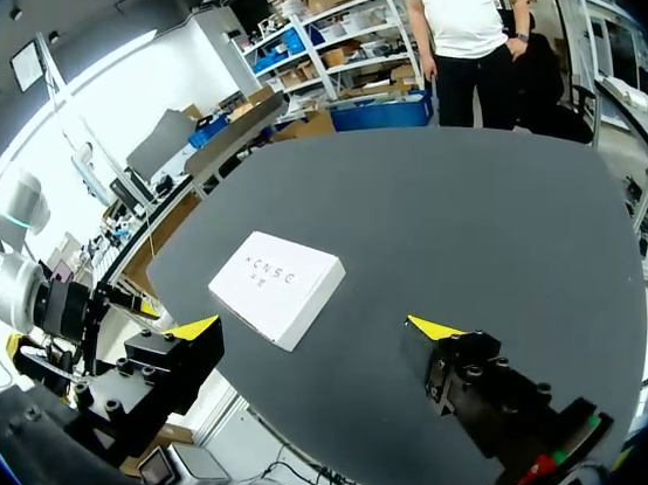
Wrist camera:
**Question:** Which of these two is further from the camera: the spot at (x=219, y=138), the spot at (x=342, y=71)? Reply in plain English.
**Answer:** When the spot at (x=219, y=138) and the spot at (x=342, y=71) are compared by camera distance, the farther is the spot at (x=342, y=71).

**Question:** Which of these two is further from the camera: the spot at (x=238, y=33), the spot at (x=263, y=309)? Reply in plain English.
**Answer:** When the spot at (x=238, y=33) and the spot at (x=263, y=309) are compared by camera distance, the farther is the spot at (x=238, y=33).

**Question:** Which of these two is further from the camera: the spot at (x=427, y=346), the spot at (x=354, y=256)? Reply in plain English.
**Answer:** When the spot at (x=427, y=346) and the spot at (x=354, y=256) are compared by camera distance, the farther is the spot at (x=354, y=256).

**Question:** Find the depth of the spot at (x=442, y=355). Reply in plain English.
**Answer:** From the viewpoint of this photo, the spot at (x=442, y=355) is 7 cm away.

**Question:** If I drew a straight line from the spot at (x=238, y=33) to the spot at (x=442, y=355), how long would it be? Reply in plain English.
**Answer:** A straight line from the spot at (x=238, y=33) to the spot at (x=442, y=355) would be 443 cm long.

